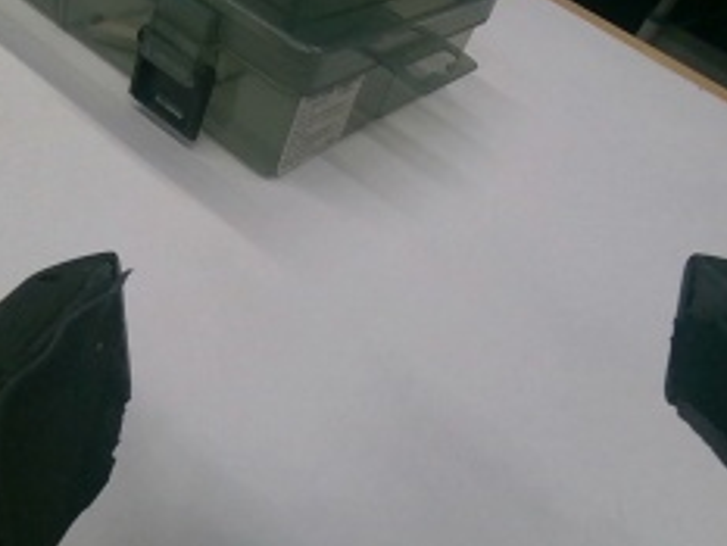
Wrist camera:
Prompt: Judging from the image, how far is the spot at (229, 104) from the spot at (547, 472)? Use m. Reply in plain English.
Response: Somewhere around 0.132 m.

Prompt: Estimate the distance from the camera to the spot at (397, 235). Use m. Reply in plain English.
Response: The camera is 0.210 m from the spot at (397, 235).

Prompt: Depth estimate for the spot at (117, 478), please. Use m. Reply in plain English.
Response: It's 0.129 m away.

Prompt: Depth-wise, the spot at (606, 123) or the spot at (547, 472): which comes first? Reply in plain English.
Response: the spot at (547, 472)

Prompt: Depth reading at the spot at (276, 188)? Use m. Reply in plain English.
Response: Its depth is about 0.205 m.

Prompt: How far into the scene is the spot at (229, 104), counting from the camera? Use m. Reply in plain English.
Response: 0.197 m, roughly.

